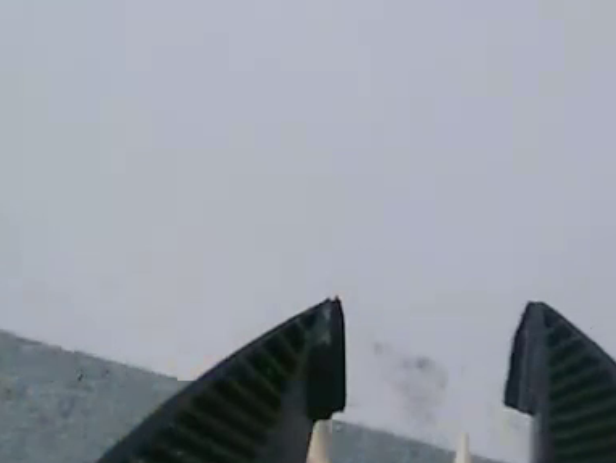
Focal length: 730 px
Depth reading at the spot at <482, 76>, in cm?
about 36.1 centimeters

The spot at <602, 18> and the spot at <92, 392>: how much farther off is the second one, in cm?
about 23.9 centimeters

In the actual world, the spot at <105, 376> is how far from the spot at <92, 392>, in cm?
about 1.6 centimeters

